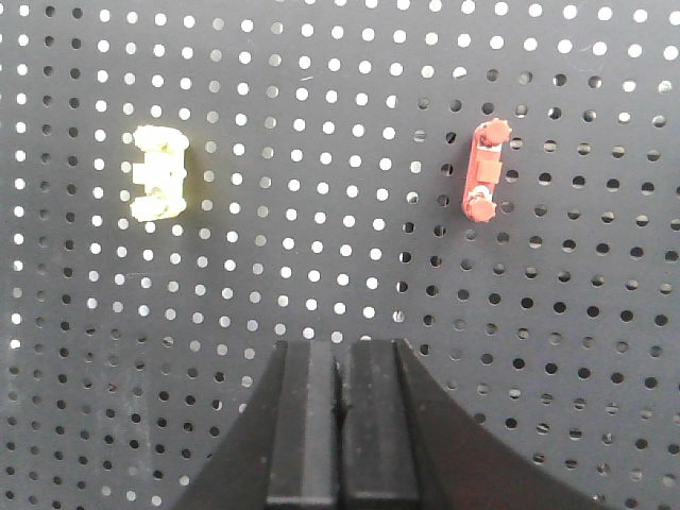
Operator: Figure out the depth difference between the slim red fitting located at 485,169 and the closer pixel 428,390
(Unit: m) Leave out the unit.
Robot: 0.162
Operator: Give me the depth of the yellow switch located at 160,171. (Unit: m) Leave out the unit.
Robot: 0.274
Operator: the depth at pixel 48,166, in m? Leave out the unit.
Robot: 0.306
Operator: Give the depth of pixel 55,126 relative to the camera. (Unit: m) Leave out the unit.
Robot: 0.303
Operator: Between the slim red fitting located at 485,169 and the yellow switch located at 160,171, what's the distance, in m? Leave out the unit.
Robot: 0.164
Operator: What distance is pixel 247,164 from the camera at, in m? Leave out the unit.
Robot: 0.290
